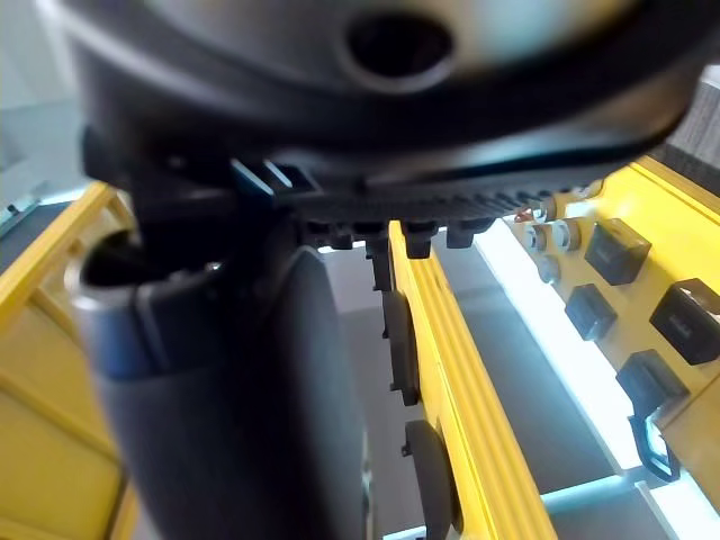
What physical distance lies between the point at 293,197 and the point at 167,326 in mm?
29

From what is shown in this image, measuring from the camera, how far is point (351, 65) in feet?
0.151

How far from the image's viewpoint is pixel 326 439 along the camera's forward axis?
6.7 centimetres

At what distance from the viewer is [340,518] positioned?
72 mm

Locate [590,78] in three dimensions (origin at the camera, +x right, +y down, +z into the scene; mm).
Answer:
(31, -27, 47)

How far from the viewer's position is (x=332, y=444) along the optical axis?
0.225 feet

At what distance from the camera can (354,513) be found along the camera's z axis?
0.252 feet

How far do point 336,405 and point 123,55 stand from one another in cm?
6.8

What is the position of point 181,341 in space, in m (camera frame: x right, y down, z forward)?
(-0.025, 0.009, 0.046)

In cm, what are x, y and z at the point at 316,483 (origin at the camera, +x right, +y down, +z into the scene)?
(-1.0, 4.0, 6.4)

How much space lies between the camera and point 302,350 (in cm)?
6.0

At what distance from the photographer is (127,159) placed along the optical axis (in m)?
0.056

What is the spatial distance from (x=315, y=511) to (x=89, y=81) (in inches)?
3.22

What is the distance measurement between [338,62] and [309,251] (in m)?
0.034

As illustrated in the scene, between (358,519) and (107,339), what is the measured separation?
0.068 m

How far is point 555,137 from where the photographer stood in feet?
0.171

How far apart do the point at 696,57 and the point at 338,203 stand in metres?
0.057

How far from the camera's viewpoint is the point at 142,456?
0.051 m
